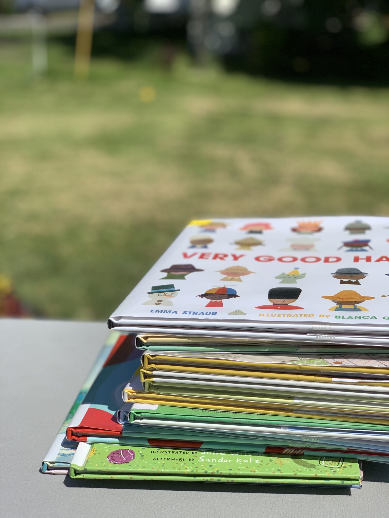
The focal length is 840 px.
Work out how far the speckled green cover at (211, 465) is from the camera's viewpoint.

66.1 centimetres, roughly.

